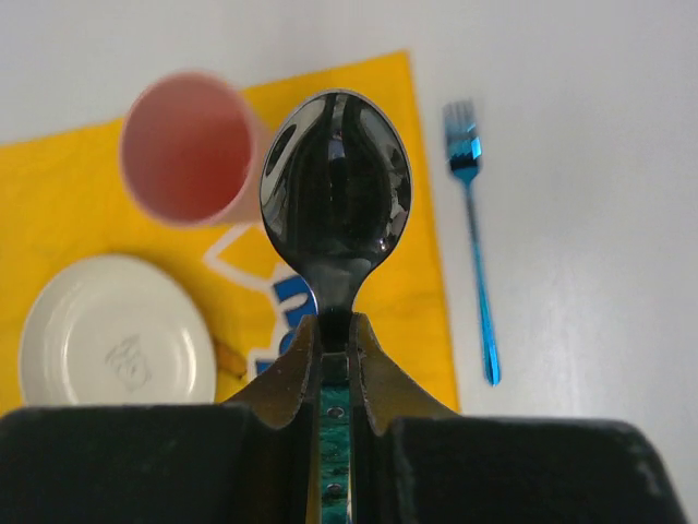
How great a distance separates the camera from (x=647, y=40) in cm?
30.6

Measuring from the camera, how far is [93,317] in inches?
15.36

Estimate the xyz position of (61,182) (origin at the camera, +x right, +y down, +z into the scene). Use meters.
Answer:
(-0.274, -0.079, 0.403)

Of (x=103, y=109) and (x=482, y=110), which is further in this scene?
(x=103, y=109)

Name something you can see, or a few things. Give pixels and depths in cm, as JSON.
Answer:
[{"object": "dark spoon", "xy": [335, 207], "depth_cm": 12.2}]

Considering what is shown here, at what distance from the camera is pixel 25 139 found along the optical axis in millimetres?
411

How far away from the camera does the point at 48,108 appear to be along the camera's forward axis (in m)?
0.405

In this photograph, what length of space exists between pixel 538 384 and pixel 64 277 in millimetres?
414

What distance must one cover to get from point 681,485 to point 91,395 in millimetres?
462

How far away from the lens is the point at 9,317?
1.365 feet

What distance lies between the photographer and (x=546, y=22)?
319mm

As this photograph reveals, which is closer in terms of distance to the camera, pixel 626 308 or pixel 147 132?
pixel 147 132

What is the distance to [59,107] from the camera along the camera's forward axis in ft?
1.321

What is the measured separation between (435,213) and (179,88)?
0.199 metres

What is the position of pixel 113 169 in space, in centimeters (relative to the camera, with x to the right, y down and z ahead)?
(-21.7, -8.9, 39.2)

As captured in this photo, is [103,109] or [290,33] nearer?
[290,33]

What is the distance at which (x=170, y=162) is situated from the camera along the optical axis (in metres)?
0.286

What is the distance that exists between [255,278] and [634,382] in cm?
30.4
